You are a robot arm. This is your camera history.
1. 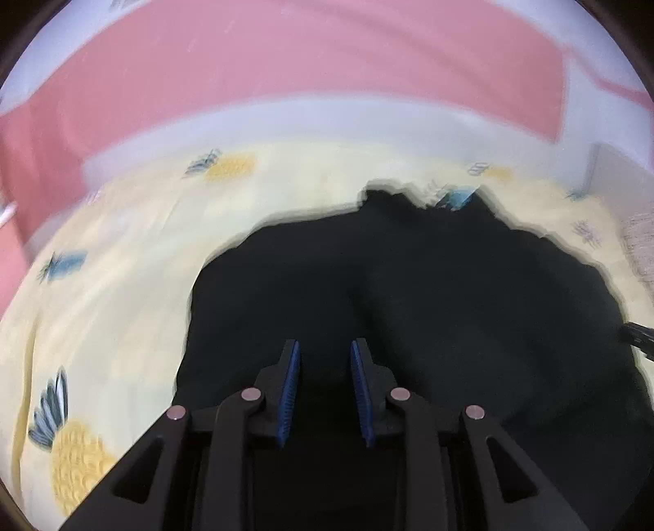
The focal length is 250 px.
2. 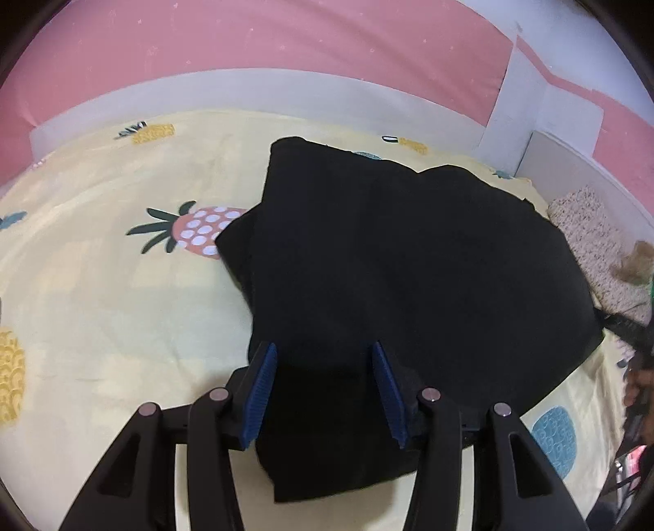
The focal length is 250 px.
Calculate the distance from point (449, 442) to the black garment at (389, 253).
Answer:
roughly 13.7 cm
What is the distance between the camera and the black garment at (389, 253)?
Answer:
roughly 17.3 cm
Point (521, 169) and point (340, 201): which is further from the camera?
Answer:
point (521, 169)
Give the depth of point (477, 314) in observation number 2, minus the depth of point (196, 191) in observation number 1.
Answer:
-27.0 cm
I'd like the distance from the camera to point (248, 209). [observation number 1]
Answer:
roughly 37.6 cm
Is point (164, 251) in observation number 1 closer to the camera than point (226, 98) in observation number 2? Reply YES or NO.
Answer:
YES
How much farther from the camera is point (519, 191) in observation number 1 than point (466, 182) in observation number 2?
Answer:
25.4 cm
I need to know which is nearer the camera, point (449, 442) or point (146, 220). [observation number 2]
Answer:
point (449, 442)
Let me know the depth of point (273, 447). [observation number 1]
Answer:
roughly 6.5 cm
